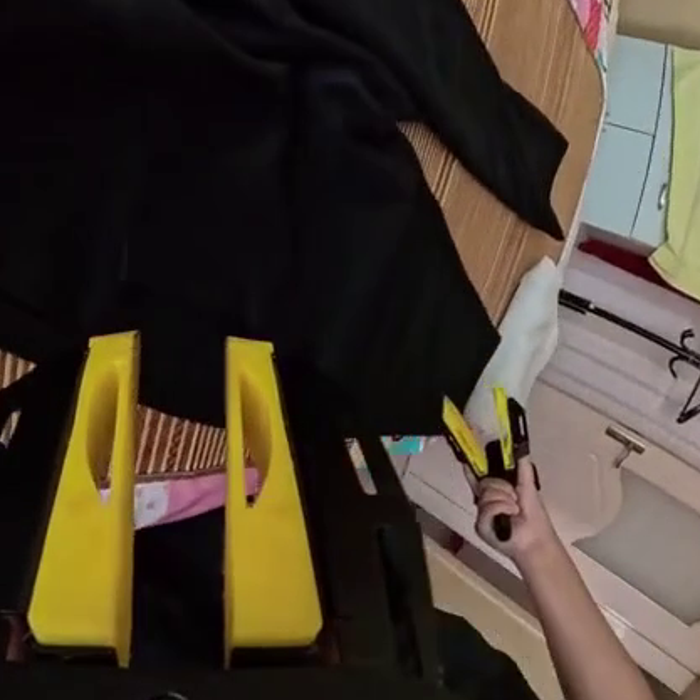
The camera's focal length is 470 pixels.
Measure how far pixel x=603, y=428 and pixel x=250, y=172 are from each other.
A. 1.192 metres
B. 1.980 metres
B
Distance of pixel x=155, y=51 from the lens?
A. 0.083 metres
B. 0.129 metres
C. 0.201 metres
C
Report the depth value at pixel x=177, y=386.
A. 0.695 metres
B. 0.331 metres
B
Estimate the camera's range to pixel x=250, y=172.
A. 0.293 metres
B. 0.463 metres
A
